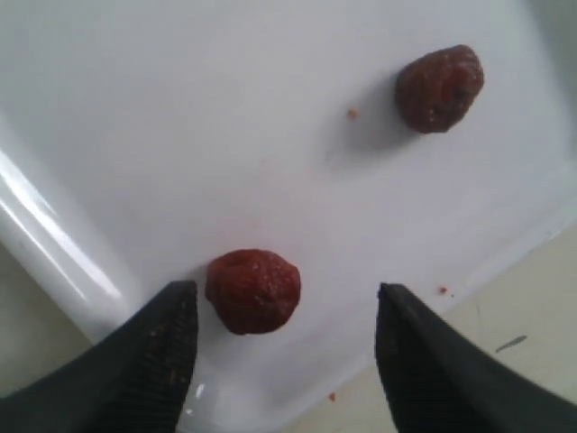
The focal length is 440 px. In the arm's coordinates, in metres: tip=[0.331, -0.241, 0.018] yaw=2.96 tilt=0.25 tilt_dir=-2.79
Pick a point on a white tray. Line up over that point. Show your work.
White tray: at (177, 134)
Going straight down, the gripper lands at: (285, 298)
Error right in the image ~ -0.029 m
Error up in the image ~ 0.045 m
Image right, in the arm's axes = (cos(yaw), sin(yaw)) = (cos(2.96), sin(2.96)) = (-0.984, 0.181)
Image up, in the arm's axes = (-sin(yaw), cos(yaw)) = (-0.181, -0.984)
Move = error right * image right + error up * image up = -0.029 * (-0.984, 0.181) + 0.045 * (-0.181, -0.984) = (0.020, -0.050) m
Target = tip + move = (0.331, -0.241) + (0.020, -0.050) = (0.351, -0.291) m
Distance to move = sqrt(0.020**2 + (-0.050)**2) = 0.054 m
Already lined up (within 0.02 m)? 0.054 >= 0.02, so no
